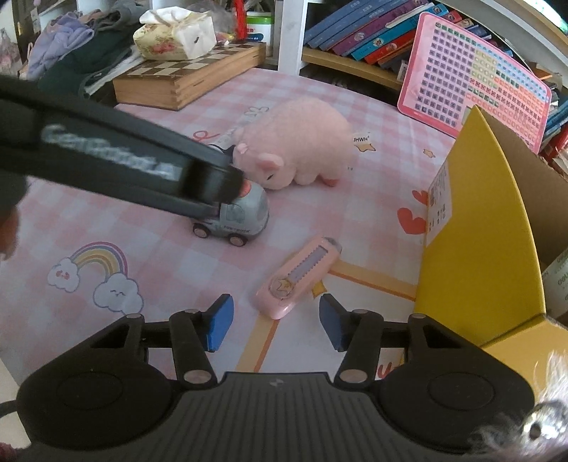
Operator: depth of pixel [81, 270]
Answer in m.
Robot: Approximately 0.177 m.
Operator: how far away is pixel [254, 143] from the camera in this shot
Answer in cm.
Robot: Around 19.9 cm.
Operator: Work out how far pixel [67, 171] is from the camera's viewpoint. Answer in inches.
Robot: I'd estimate 1.9 in.
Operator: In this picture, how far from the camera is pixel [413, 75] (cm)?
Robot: The depth is 35.0 cm.
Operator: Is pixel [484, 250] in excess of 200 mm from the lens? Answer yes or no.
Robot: no
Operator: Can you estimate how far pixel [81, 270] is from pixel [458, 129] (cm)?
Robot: It's about 56.7 cm.
